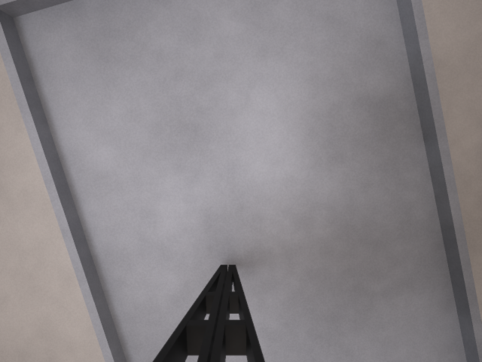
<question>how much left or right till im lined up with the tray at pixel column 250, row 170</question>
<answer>1.1 cm to the right or so.</answer>
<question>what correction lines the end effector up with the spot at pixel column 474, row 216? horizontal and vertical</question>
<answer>You'd go 12.9 cm to the right and 2.6 cm up.</answer>
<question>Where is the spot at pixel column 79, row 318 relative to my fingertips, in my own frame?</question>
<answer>8.3 cm to the left, 3.2 cm down and 0.5 cm forward to get there.</answer>
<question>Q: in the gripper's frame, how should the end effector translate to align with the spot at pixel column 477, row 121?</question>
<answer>The offset is 12.6 cm to the right and 7.4 cm up.</answer>
